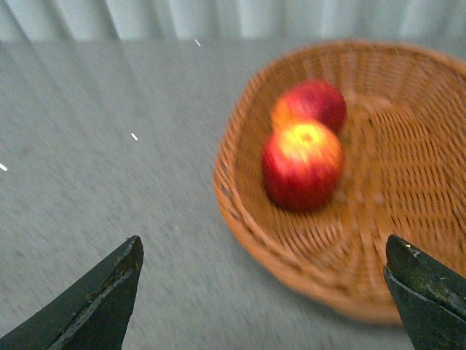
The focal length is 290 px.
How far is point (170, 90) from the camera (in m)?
0.467
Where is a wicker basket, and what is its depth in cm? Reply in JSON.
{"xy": [402, 187], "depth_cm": 25.8}
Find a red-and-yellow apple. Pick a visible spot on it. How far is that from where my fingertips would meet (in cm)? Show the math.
Where the fingertips would meet: pixel (258, 240), depth ≈ 10.2 cm
Red-and-yellow apple: pixel (303, 156), depth ≈ 21.4 cm
Forward = object depth - fingertip depth = 21.4 - 10.2 = 11.2 cm
Right of the fingertips ≈ 4.3 cm
Down from the fingertips ≈ -3.8 cm
Distance = √(forward² + right² + down²) = √(11.2² + 4.3² + (-3.8)²) = 12.6 cm
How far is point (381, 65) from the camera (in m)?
0.349
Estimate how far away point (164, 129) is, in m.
0.389
